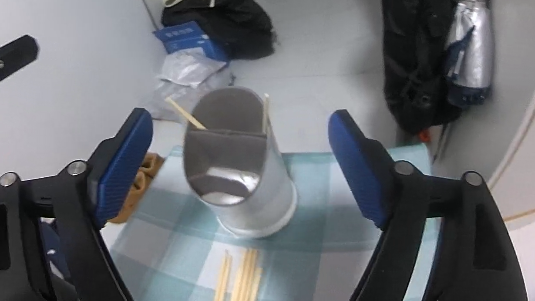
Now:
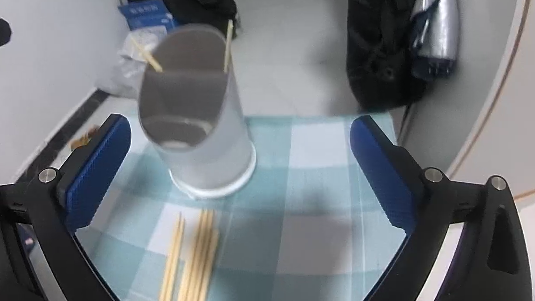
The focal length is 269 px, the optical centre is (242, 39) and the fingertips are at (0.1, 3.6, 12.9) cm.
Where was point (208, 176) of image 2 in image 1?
[252, 220]
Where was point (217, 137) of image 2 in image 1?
[259, 193]
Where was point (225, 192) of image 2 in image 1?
[268, 231]
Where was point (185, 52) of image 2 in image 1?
[224, 111]
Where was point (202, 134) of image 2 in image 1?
[246, 191]
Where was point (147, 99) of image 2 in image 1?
[191, 153]
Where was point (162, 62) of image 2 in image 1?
[202, 121]
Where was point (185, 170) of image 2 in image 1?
[231, 217]
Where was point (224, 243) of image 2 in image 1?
[266, 278]
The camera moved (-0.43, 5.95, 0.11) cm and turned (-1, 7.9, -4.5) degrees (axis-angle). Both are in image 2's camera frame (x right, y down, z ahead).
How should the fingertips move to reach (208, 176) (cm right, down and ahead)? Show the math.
In image 1: (252, 220)
Lens distortion: too large to triangulate
Estimated depth ~ 26.3 cm
Right of the camera ~ -3.6 cm
Down from the camera ~ 14.8 cm
Offset = (right, down, depth) - fingertips = (-3.6, 14.8, 26.3) - (0.1, 3.6, 12.9) = (-3.7, 11.2, 13.4) cm
Would closing now pinch that exact spot? no
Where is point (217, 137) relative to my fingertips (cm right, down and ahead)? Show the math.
In image 1: (259, 193)
Lens distortion: too large to triangulate
Estimated depth ~ 24.3 cm
Right of the camera ~ -2.3 cm
Down from the camera ~ 9.4 cm
Offset = (right, down, depth) - fingertips = (-2.3, 9.4, 24.3) - (0.1, 3.6, 12.9) = (-2.4, 5.8, 11.4) cm
Would closing now pinch that exact spot? no
